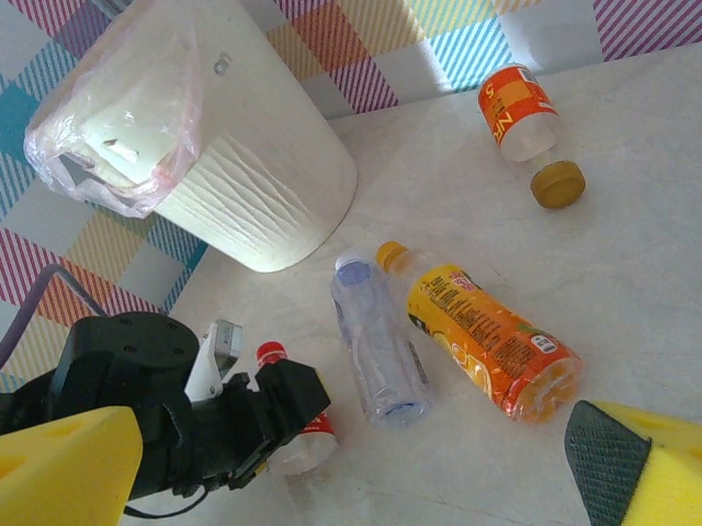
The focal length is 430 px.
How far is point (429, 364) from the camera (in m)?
0.38
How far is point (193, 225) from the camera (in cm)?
50.2
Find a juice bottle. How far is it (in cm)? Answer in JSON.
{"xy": [520, 366], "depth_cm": 26.9}
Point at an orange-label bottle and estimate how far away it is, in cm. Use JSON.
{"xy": [510, 95], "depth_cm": 40.3}
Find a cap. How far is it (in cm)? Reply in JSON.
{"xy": [559, 183], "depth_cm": 35.4}
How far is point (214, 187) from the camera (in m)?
0.45
